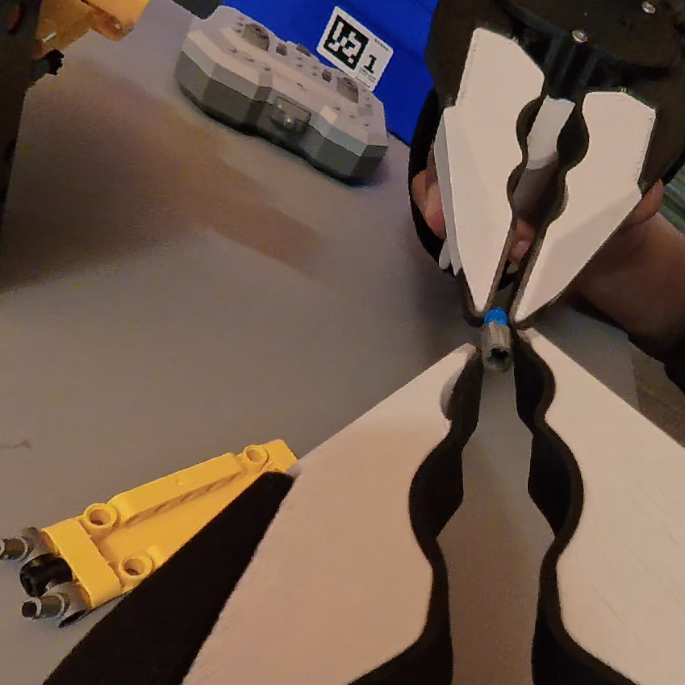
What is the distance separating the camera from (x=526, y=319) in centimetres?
16.6

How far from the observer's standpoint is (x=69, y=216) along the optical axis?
267 mm

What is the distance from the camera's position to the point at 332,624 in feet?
0.237

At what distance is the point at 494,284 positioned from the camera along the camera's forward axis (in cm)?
16.8

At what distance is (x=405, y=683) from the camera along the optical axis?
0.065 meters

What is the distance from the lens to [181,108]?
354 mm

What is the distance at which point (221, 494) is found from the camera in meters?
0.206

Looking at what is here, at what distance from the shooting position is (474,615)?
8.37 inches
